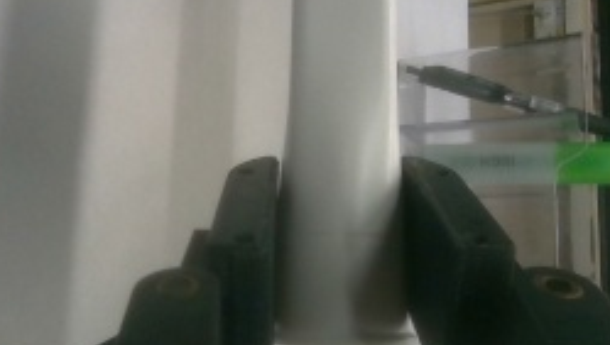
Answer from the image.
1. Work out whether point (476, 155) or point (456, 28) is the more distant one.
point (456, 28)
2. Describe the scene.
Two dark gripper fingers close around a tall, smooth white object in the middle of the view. On the right, a black pen and a pale item with a bright green end sit by clear plastic. The left side is a plain whitish surface with soft grey vertical bands.
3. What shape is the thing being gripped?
It is long and straight, like a bar or a tube.
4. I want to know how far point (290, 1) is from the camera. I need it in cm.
21.4
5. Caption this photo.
A black robotic gripper holds a smooth white object, with pens in the background.
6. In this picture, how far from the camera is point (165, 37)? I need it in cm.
15.1
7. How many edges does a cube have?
A cube has 12 edges.
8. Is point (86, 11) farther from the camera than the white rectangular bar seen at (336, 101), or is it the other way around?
point (86, 11)
